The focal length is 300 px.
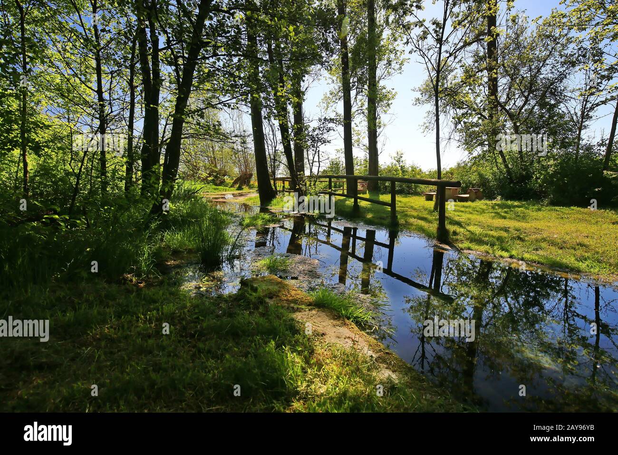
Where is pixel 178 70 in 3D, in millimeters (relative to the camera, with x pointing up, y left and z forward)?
(2395, 1996, 4586)

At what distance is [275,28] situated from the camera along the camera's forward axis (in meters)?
4.66

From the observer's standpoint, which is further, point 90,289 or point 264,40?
point 264,40

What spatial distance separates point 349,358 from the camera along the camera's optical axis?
7.23 ft

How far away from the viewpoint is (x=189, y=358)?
6.72 feet

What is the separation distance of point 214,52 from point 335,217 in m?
5.43

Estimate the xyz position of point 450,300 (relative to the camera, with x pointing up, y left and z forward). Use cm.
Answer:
(-85, -166, 353)

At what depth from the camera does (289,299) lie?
322 cm

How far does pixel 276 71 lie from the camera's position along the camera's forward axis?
4.46 meters

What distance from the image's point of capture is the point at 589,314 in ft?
10.2

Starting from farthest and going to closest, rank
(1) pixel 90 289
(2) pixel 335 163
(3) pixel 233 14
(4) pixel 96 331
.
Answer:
1. (2) pixel 335 163
2. (3) pixel 233 14
3. (1) pixel 90 289
4. (4) pixel 96 331

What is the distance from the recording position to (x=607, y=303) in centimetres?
338

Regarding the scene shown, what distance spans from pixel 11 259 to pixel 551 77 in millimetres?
17583

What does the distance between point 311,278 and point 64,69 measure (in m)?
5.51

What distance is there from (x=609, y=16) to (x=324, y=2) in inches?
353

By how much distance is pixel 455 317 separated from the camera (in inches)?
121

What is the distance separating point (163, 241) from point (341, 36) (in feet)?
35.7

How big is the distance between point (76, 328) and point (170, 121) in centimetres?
492

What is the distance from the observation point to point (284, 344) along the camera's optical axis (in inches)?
92.6

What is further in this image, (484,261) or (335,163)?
(335,163)

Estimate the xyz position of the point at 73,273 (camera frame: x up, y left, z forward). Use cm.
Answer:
(-47, 242, 309)

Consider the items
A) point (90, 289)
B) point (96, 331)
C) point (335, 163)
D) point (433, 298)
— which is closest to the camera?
point (96, 331)

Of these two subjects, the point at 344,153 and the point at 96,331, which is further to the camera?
the point at 344,153
